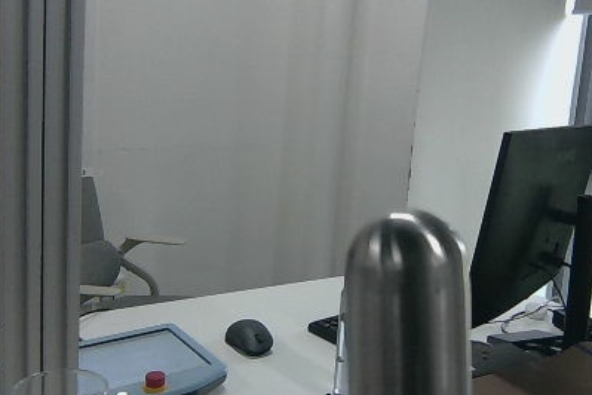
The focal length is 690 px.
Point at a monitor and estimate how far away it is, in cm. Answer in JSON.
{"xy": [545, 165], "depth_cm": 113.3}
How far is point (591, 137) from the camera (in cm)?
130.3
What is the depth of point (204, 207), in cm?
277.8
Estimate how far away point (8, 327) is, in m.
0.57
